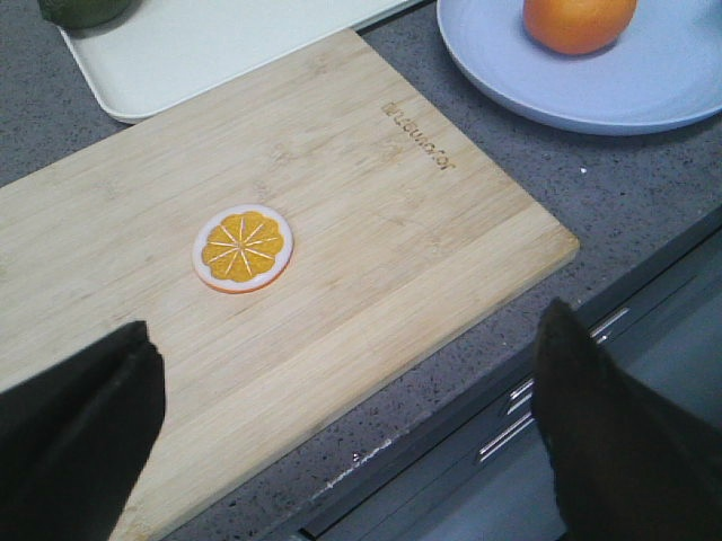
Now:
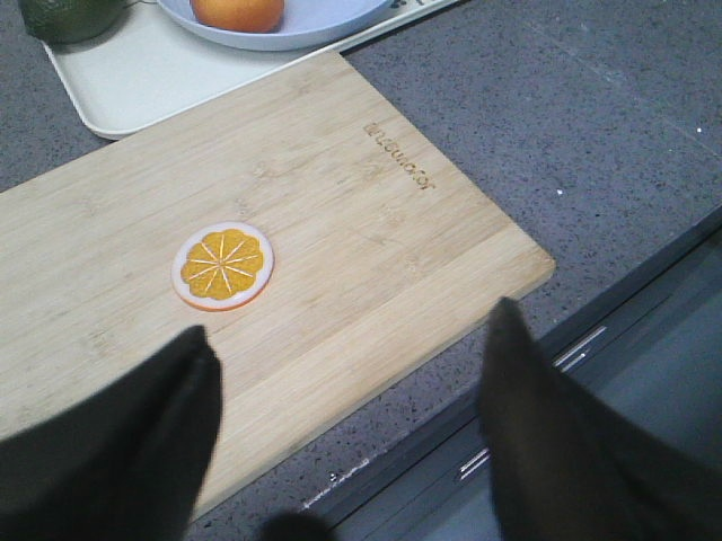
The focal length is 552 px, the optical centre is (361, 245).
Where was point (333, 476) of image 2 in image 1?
[356, 456]
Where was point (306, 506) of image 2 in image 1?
[329, 486]
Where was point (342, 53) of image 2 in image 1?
[359, 32]
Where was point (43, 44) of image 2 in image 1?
[59, 29]
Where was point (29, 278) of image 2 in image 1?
[52, 262]
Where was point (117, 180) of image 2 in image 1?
[136, 164]
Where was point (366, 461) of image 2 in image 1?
[388, 442]
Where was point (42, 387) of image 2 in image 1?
hidden
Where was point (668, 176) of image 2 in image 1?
[696, 152]
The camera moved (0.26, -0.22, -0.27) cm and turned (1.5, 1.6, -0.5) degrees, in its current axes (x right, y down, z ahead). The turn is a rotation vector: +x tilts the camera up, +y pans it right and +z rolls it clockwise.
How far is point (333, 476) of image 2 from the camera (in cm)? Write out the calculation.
Same point in image 1: (356, 456)
Lens distortion: small
Corrected for the turn = (356, 456) rotated by (-1.5, -1.6, 0.5) degrees = (339, 473)
Disparity in x = 339 - 333 = 6 px, too small to triangulate
Depth ≈ 26.4 cm
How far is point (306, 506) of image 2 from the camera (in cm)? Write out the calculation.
Same point in image 1: (329, 486)
Lens distortion: small
Corrected for the turn = (329, 486) rotated by (-1.5, -1.6, 0.5) degrees = (311, 504)
Disparity in x = 311 - 306 = 5 px, too small to triangulate
Depth ≈ 25.7 cm
